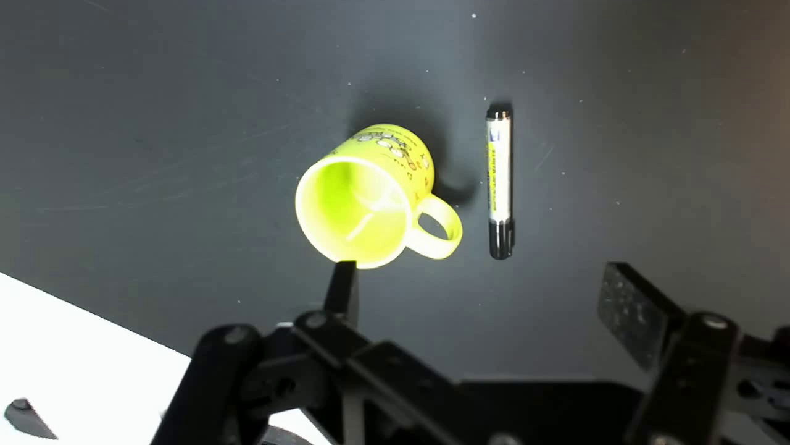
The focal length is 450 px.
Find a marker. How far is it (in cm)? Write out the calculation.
Location: (501, 169)
Opposite edges: (499, 101), (501, 259)
Apparent size = √((501 − 499)² + (259 − 101)²) = 158 px
True size ≈ 13.5 cm
Depth = focal length × true size ÷ apparent size = 450 × 13.5 ÷ 158 = 38.4 cm
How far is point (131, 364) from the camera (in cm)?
62.5
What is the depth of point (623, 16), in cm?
30.7
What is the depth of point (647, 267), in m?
0.379
